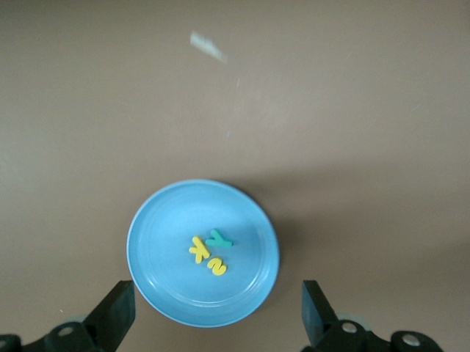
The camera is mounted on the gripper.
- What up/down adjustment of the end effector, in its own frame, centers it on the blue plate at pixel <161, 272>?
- In the tool frame, the vertical correction needed to align with the blue plate at pixel <161, 272> is 8.5 centimeters down.
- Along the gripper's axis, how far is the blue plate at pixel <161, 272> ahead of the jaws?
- I'd say 21.6 centimeters.
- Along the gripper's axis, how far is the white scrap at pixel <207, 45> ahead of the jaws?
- I'd say 21.0 centimeters.
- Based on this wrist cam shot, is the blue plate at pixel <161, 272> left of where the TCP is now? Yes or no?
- Yes
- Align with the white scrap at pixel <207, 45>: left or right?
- I'm going with left.
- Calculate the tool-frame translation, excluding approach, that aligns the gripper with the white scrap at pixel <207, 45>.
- Go 2.7 centimeters to the left and 21.2 centimeters up.
